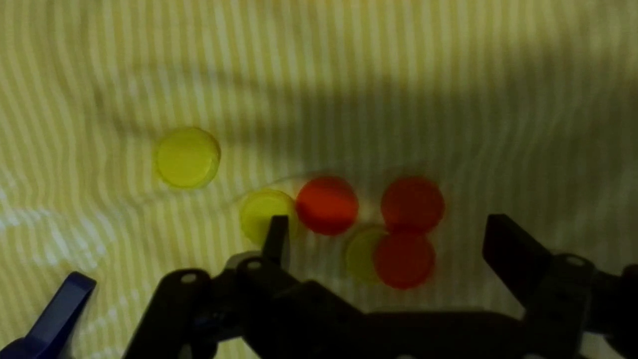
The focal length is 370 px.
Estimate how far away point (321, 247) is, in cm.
20.0
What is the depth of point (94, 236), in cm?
20.4
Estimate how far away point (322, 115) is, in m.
0.18
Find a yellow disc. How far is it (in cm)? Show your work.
Position in the image: (258, 212)
Opposite edges: (240, 222), (294, 209)
Apparent size = sqrt((294 - 240)^2 + (222 - 209)^2) = 56 px
Real size ≈ 3.1 cm
Distance = focal length * real size / apparent size = 370 * 3.1 / 56 = 20.5 cm
